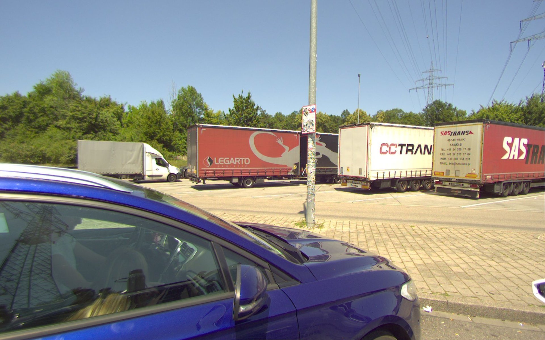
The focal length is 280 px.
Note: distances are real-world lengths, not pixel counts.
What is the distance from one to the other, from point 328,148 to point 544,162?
14.3 m

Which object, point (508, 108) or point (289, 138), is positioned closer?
point (289, 138)

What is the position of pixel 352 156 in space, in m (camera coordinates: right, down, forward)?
(4.70, -0.87, 16.75)

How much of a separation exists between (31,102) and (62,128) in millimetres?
8088

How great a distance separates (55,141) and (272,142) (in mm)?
23892

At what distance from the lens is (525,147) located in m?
16.9

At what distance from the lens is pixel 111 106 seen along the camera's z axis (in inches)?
1726

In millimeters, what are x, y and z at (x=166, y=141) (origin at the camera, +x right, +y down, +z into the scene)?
(-14408, -3891, 37236)

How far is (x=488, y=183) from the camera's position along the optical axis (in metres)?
15.4

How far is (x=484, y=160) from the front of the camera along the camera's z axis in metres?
14.5

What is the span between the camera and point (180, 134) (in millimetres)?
40990

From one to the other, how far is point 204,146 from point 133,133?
79.2 ft

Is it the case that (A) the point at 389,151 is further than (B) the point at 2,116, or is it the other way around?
(B) the point at 2,116

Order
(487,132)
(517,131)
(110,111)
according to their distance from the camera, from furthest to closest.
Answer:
(110,111), (517,131), (487,132)

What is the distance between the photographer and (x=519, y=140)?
16516mm

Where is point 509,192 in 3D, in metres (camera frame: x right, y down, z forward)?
(13.92, 1.16, 16.57)

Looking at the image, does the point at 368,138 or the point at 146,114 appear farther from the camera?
the point at 146,114

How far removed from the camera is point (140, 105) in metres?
43.7

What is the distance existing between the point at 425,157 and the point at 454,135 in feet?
11.3

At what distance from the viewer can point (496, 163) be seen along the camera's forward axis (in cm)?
1525

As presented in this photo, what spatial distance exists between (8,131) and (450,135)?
49372 mm

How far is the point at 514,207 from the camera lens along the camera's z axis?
11590 mm

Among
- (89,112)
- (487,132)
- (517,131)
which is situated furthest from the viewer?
(89,112)
